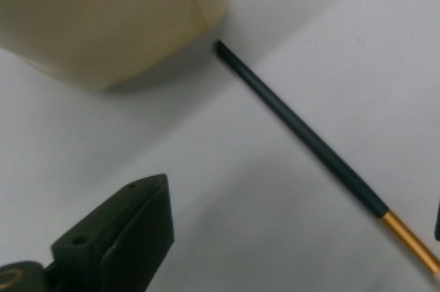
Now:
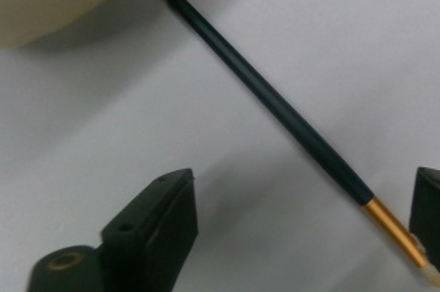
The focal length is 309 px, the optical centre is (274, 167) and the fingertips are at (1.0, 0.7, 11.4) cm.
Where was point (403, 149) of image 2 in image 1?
[421, 165]
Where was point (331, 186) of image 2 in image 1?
[347, 198]
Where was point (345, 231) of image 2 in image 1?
[359, 245]
